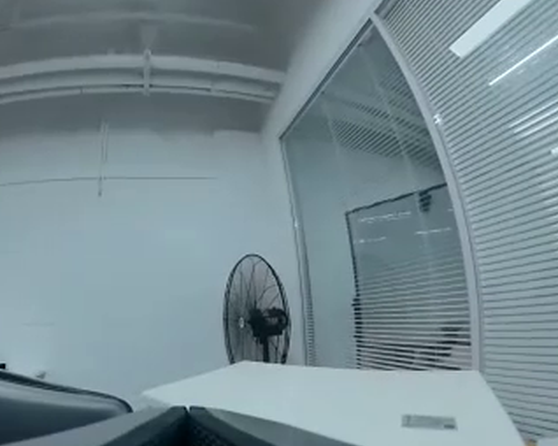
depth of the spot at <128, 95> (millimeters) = 1982
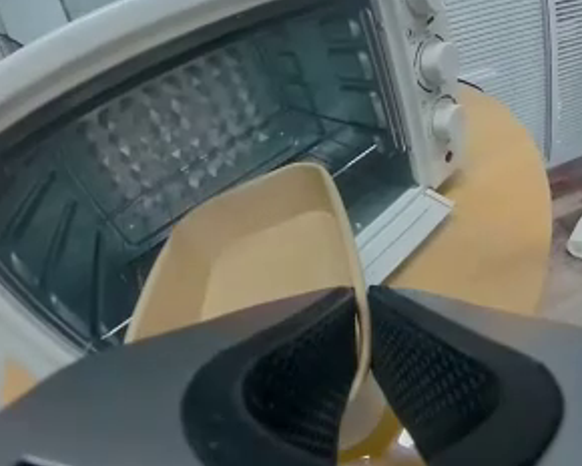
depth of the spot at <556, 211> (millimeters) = 918
